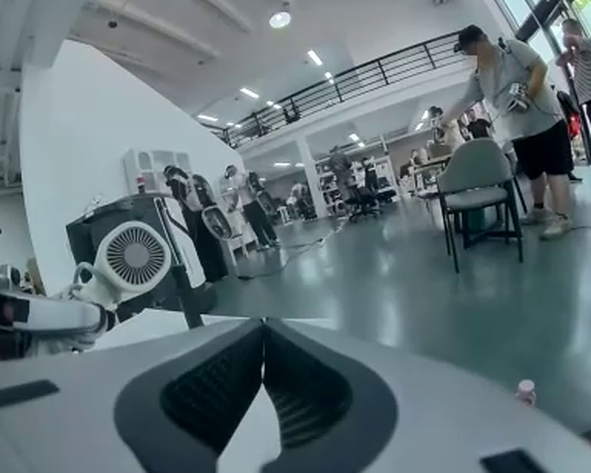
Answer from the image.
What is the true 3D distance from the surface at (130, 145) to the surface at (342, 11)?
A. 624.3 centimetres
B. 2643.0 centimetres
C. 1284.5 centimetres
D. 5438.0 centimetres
A.
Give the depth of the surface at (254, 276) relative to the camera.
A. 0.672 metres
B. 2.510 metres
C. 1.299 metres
B.
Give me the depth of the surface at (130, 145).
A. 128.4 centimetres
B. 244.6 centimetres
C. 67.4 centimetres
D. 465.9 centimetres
B.
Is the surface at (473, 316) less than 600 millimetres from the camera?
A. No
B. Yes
A.
